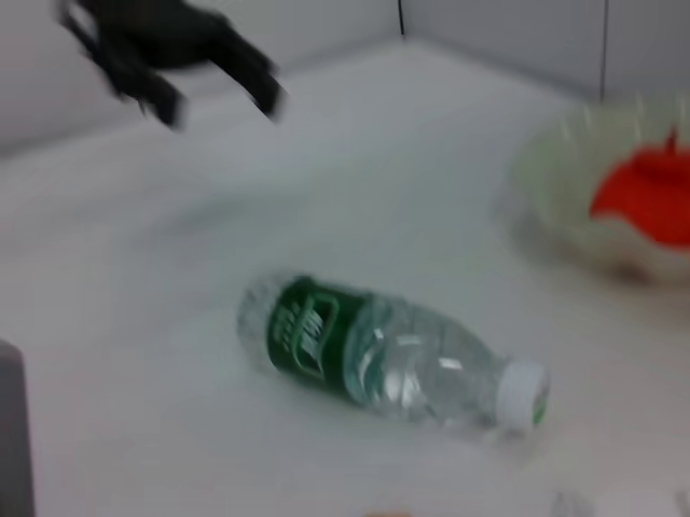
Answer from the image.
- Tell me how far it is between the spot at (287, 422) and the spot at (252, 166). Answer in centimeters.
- ~37.5 cm
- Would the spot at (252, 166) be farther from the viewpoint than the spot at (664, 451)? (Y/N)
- Y
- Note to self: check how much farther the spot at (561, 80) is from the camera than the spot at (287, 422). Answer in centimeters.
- Roughly 35.8 cm.
